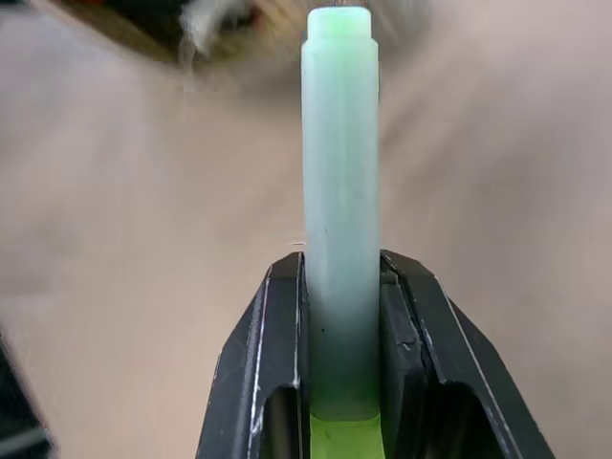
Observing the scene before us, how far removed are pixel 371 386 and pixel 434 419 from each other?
0.052ft

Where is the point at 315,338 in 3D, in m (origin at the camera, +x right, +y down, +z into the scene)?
(0.003, 0.021, 0.072)

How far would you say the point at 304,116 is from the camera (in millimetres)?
76

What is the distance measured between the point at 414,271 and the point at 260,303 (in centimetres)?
3.2

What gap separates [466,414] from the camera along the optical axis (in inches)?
2.20

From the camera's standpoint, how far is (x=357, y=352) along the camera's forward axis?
0.232 ft

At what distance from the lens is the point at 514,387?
2.24 inches

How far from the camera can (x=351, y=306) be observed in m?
0.070

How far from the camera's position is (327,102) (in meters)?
0.072

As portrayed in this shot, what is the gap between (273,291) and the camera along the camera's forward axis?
71 millimetres

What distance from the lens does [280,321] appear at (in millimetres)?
64

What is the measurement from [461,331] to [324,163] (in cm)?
3.8

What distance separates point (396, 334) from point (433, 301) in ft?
0.036

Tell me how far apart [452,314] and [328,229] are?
1.04 inches

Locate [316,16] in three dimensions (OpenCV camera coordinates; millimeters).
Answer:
(3, -41, 73)

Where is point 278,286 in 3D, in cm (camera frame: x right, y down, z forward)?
(-0.4, 1.1, 7.3)

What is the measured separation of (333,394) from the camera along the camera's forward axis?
73mm
